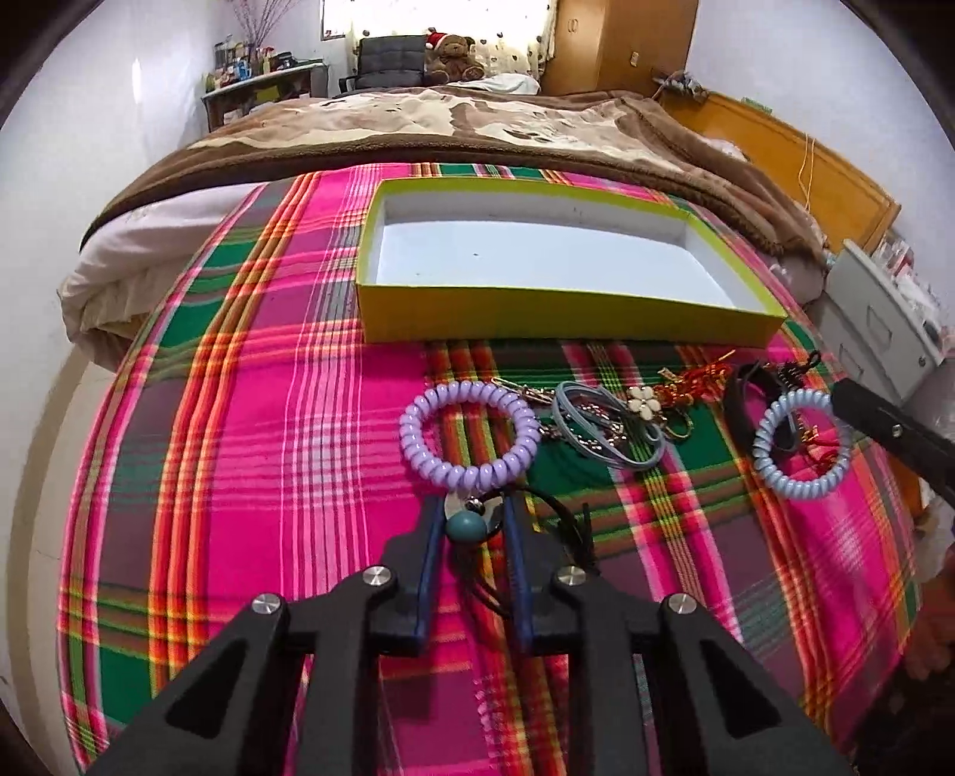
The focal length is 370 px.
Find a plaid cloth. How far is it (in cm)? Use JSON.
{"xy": [243, 467], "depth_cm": 12.7}
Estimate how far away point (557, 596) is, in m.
0.074
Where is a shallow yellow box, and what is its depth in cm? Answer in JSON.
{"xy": [455, 257], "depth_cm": 21.8}
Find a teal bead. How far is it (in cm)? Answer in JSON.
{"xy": [465, 526], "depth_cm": 10.4}
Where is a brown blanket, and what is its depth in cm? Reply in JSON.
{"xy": [618, 135], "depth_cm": 96.8}
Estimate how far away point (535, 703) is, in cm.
8.9
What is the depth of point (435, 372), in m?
0.164
